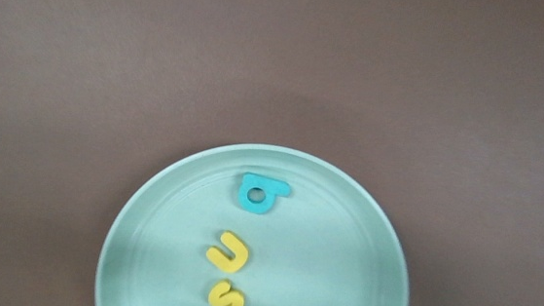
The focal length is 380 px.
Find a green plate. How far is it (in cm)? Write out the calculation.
Position in the image: (323, 270)
Edges: (95, 287), (407, 287)
Size in the image = 407 - 95 = 312 px
Physical size ≈ 19.7 cm
Depth = focal length · physical size / size in the image = 380 · 19.7 / 312 = 24.0 cm
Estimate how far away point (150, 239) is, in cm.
25.0
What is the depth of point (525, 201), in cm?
25.4
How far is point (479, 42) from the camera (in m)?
0.241
